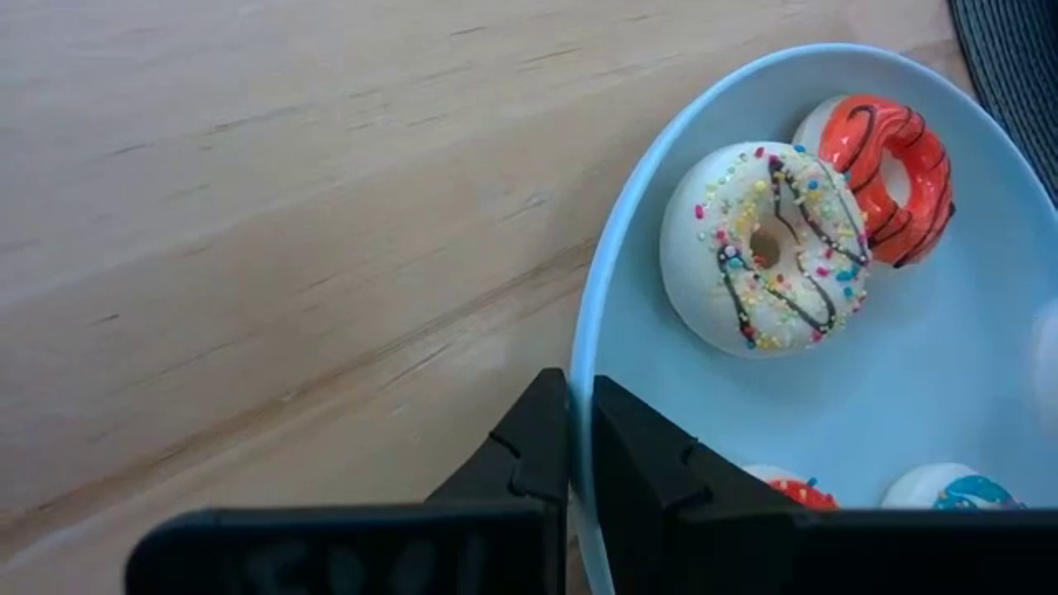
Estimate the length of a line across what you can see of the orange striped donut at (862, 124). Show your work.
Physical size ≈ 4.4 cm
Opposite edges: (837, 97), (937, 241)
Apparent size = √((937 - 837)² + (241 - 97)²) = 175 px
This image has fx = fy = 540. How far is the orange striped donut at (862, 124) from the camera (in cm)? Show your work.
Depth = focal length · physical size / apparent size = 540 · 4.4 / 175 = 13.6 cm
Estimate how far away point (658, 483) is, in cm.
6.4
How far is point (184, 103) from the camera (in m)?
0.095
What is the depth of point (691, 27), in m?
0.139
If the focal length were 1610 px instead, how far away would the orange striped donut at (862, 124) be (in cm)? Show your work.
Depth = focal length · physical size / apparent size = 1610 · 4.4 / 175 = 40.5 cm
